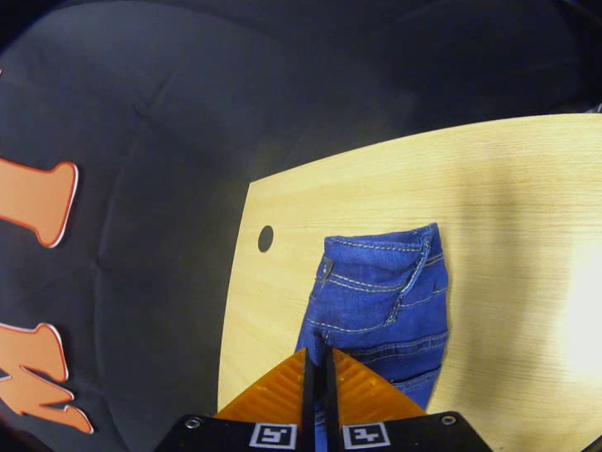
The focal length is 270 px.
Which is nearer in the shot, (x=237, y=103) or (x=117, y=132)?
(x=117, y=132)

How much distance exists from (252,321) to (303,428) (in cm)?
45.2

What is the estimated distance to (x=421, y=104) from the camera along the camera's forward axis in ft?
2.119

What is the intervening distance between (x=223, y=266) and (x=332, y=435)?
1.885 feet

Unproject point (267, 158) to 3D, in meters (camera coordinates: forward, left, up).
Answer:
(0.664, 0.087, 0.199)

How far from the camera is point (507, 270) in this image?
6.91 inches

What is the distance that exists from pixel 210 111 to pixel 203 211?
0.861 feet

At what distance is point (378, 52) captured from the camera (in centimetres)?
48.6

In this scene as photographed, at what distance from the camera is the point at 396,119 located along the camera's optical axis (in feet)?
2.212

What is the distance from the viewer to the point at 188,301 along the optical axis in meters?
0.525

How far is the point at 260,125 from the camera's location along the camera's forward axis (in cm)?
59.9

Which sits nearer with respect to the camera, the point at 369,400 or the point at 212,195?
the point at 369,400

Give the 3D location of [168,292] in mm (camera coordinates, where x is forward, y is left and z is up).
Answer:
(491, 281, -154)

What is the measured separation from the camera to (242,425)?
0.200 feet

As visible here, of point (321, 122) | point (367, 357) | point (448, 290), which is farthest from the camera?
point (321, 122)

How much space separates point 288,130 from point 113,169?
1.381ft

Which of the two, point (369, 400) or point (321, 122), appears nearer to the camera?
point (369, 400)

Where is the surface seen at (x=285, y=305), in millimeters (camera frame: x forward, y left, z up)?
(412, 26, -145)

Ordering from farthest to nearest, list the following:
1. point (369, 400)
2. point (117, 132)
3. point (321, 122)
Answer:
point (321, 122) > point (117, 132) > point (369, 400)

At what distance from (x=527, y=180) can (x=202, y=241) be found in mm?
584

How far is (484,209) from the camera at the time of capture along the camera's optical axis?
0.209 m

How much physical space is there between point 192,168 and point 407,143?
443mm

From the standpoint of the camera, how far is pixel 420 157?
0.928 ft
